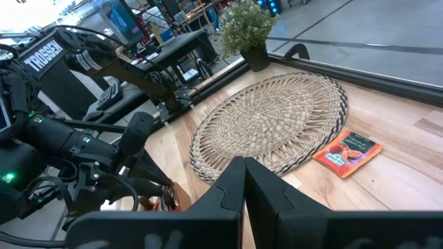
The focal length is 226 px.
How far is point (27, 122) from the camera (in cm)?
27.1
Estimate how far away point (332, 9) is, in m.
3.599
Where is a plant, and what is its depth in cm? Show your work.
Position in the image: (244, 26)
Edge pixels: (220, 29), (277, 18)
Span in pixels = √((277 − 220)² + (29 − 18)²) = 58 px
True span ≈ 17.5 cm
Depth = focal length × true span ÷ span in pixels = 226 × 17.5 ÷ 58 = 68.2 cm
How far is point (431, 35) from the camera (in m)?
2.043
